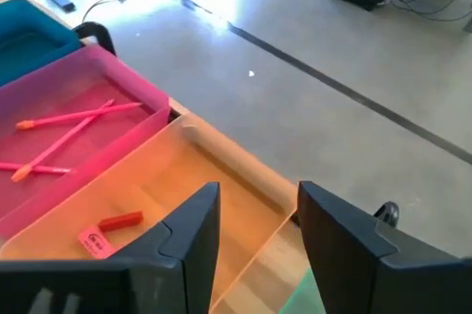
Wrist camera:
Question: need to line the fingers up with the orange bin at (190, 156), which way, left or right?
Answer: left

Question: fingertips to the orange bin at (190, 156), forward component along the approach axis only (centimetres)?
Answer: 31.5 cm

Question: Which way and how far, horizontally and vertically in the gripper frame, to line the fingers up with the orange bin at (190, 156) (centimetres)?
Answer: left by 7.4 cm, down by 12.1 cm

